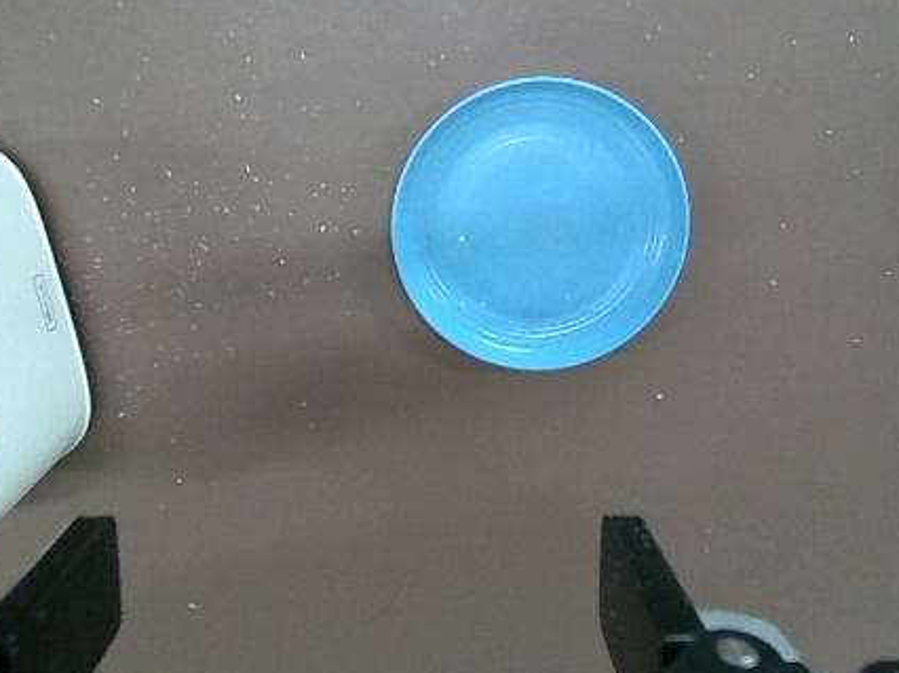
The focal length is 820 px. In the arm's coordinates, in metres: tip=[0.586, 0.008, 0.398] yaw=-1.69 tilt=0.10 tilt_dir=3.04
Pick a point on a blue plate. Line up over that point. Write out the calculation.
Blue plate: pixel (541, 203)
Going straight down, the gripper lands at: (397, 209)
Gap right in the image: about 0.098 m
Gap up in the image: about -0.001 m
Image right, in the arm's axes = (cos(yaw), sin(yaw)) = (cos(-1.69), sin(-1.69)) = (-0.119, -0.993)
Image up, in the arm's axes = (-sin(yaw), cos(yaw)) = (0.993, -0.119)
Move = gap right * image right + gap up * image up = 0.098 * (-0.119, -0.993) + (-0.001) * (0.993, -0.119) = (-0.013, -0.097) m
Target = tip + move = (0.586, 0.008) + (-0.013, -0.097) = (0.573, -0.089) m
Distance to move = sqrt((-0.013)^2 + (-0.097)^2) = 0.098 m
Lined up already (within 0.02 m)? 0.098 >= 0.02, so no
